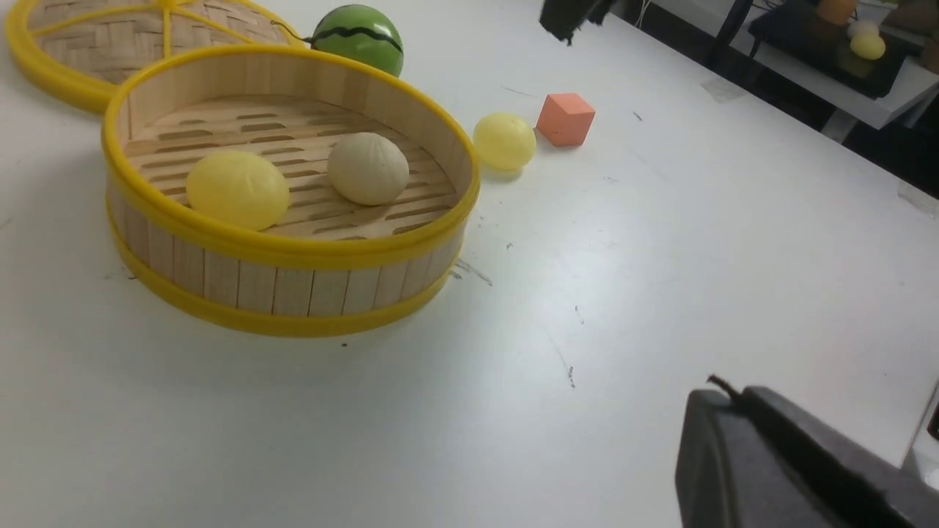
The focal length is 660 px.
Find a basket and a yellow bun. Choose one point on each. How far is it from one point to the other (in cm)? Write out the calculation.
Basket: at (327, 276), depth ≈ 34.3 cm
Yellow bun: at (236, 184), depth ≈ 36.0 cm
Difference across the image ≈ 7.2 cm
Depth difference = 36.0 - 34.3 = 1.7 cm
Total distance = √(difference across the image² + depth difference²) = √(7.2² + 1.7²) = 7.4 cm
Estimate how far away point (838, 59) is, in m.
1.040
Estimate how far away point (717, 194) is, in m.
0.630
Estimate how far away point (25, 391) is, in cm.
30.1
